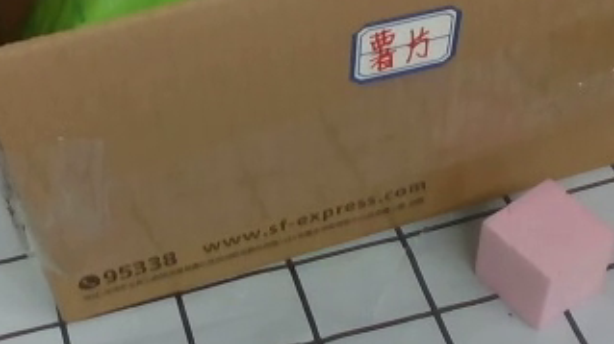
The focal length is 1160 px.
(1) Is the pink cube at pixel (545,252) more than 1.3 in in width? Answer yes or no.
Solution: yes
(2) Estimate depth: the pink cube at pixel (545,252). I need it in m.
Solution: 0.429 m
